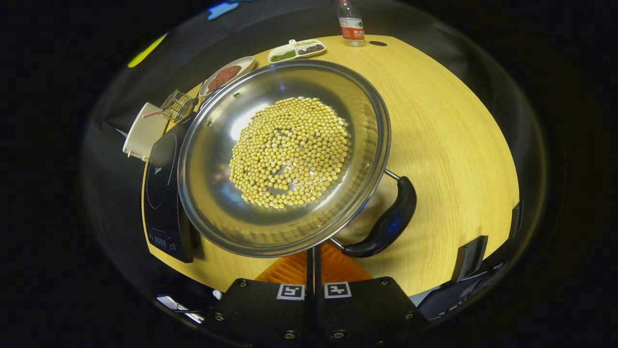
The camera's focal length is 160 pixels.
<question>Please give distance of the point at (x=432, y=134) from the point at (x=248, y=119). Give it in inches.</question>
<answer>11.1 in.</answer>
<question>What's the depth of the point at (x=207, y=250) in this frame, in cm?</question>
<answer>20.8 cm.</answer>
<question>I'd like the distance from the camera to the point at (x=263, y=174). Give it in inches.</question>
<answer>7.3 in.</answer>
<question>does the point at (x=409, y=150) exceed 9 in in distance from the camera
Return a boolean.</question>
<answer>False</answer>
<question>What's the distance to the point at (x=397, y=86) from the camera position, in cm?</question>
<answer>19.6 cm.</answer>
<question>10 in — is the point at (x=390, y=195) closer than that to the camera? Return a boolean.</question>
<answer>True</answer>
